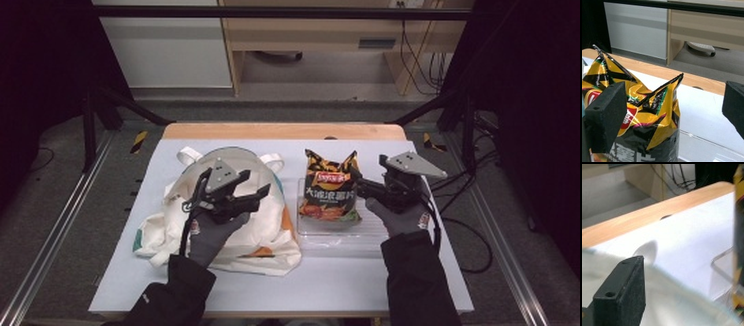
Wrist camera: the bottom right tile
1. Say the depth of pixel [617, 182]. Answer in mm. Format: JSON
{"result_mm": 2120}
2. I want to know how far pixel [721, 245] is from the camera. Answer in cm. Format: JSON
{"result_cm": 39.4}
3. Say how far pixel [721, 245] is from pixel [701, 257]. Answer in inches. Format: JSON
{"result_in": 1.9}
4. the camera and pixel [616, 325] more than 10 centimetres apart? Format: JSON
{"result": false}
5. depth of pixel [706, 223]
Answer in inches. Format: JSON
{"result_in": 17.7}
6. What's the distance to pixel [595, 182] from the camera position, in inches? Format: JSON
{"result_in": 83.6}
